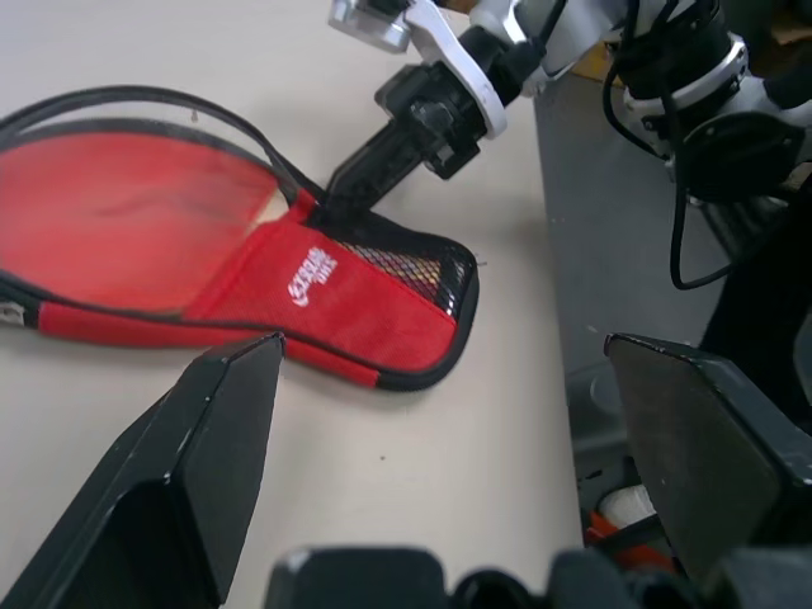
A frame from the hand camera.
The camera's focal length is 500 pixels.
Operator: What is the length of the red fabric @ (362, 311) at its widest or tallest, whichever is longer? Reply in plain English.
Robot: The maximum extent of the red fabric @ (362, 311) is roughly 4.5 in.
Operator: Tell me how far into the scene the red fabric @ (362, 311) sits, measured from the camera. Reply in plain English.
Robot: The red fabric @ (362, 311) has a depth from the camera of 9.4 in.
